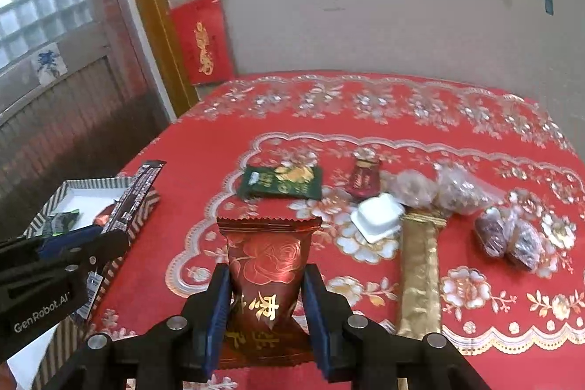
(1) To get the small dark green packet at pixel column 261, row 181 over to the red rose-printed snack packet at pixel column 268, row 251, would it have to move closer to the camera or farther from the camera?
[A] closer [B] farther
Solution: [A] closer
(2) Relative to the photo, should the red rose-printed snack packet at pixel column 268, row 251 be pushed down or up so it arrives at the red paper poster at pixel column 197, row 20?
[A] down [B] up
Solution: [B] up
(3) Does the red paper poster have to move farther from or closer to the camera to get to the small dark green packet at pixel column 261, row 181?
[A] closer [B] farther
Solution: [A] closer
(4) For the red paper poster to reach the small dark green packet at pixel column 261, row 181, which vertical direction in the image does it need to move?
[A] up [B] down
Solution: [B] down
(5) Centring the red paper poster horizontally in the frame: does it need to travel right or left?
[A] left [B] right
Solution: [B] right
